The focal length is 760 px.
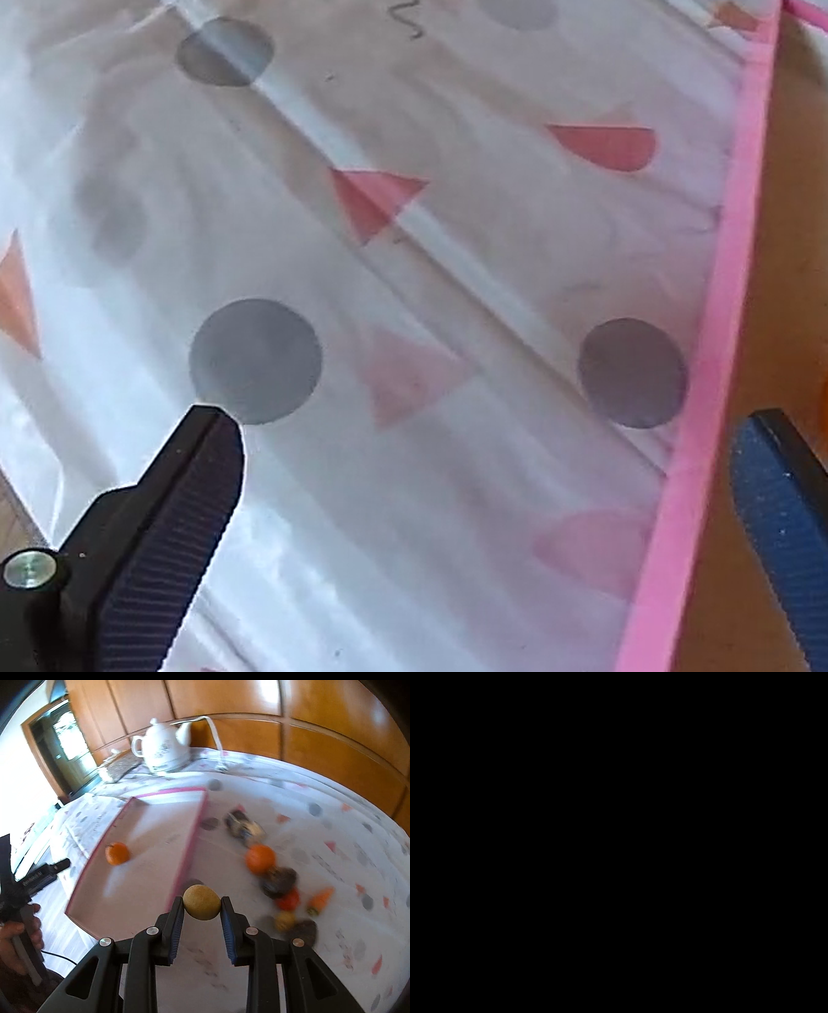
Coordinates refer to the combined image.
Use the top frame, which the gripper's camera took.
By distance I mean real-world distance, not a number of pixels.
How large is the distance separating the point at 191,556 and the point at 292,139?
14.0cm

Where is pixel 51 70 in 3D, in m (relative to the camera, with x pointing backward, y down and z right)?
(-0.204, -0.077, -0.115)

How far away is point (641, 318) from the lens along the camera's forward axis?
0.20 metres

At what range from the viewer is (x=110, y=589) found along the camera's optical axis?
0.249 feet

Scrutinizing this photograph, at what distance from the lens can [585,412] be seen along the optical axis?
0.604 ft

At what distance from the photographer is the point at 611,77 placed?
0.816ft

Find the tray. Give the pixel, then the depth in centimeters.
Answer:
[704, 374], 17.3 centimeters

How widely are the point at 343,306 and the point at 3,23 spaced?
0.15 metres

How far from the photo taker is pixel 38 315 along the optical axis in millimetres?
187

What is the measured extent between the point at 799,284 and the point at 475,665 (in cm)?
15.0

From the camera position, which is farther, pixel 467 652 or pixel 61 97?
pixel 61 97

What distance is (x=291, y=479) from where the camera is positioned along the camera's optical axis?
16.7 centimetres

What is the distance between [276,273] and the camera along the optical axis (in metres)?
0.19

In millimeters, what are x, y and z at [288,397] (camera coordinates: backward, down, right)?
(-175, 15, -29)

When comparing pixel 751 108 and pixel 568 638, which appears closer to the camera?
pixel 568 638

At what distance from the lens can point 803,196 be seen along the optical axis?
23.2 cm

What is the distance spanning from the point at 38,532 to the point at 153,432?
5.2 cm

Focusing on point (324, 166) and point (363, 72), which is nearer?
point (324, 166)
